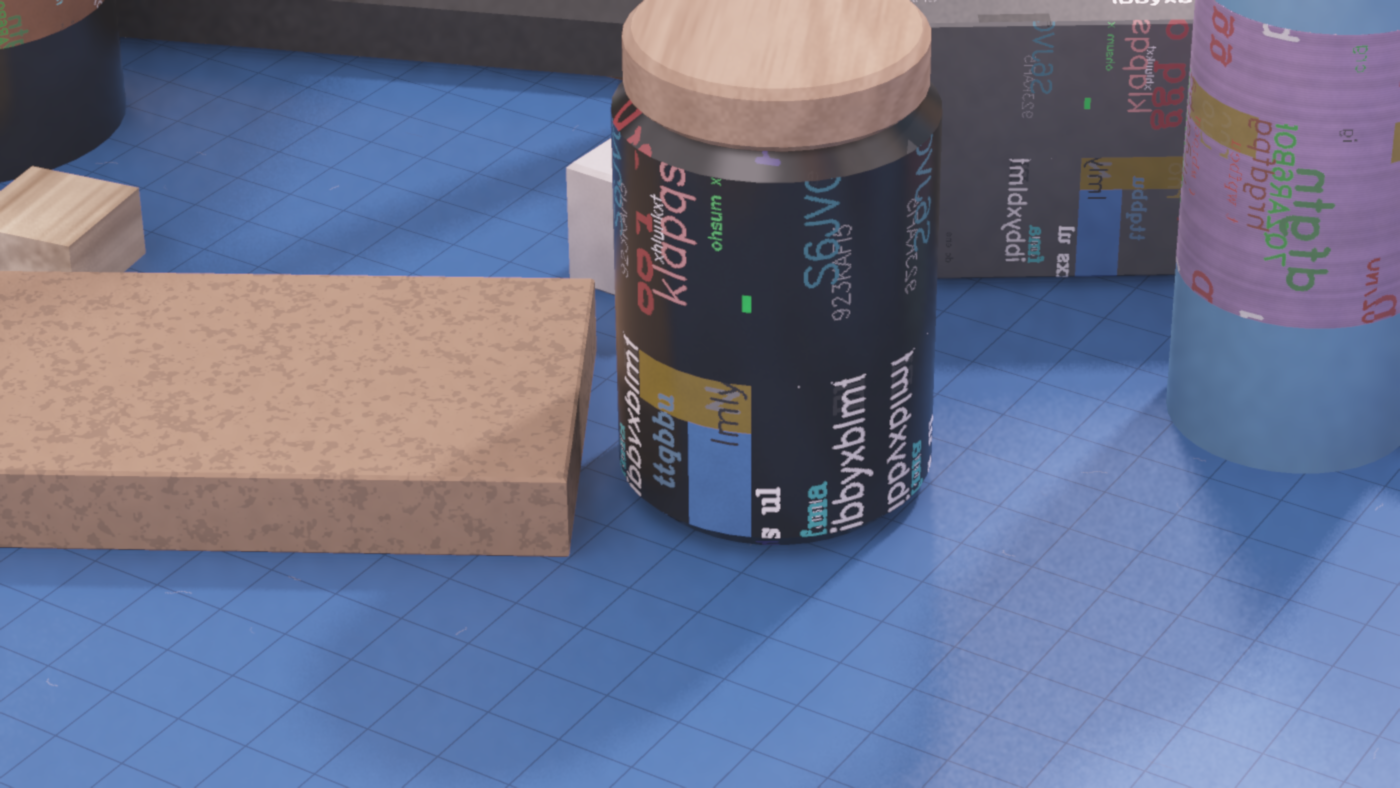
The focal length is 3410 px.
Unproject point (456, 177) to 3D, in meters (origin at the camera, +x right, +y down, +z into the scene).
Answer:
(-0.068, -0.060, 0.947)

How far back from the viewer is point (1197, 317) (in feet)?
2.655

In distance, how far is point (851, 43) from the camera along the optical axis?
745mm

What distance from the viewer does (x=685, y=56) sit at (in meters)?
0.741

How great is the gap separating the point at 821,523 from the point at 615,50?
0.829 feet

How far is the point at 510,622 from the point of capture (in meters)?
0.763

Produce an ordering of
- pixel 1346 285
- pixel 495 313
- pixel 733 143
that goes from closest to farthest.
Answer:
pixel 733 143, pixel 1346 285, pixel 495 313

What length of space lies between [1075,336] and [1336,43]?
0.455 ft

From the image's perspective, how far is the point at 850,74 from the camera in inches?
28.83

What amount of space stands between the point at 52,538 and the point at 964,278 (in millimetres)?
252

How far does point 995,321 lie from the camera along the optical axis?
876 millimetres

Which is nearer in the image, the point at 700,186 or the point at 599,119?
the point at 700,186

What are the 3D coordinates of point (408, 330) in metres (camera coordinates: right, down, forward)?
(-0.071, -0.015, 0.832)

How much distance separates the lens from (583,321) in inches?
32.86

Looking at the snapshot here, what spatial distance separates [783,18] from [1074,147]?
0.139m

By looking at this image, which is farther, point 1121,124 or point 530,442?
point 1121,124

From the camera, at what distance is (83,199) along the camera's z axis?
2.938 ft
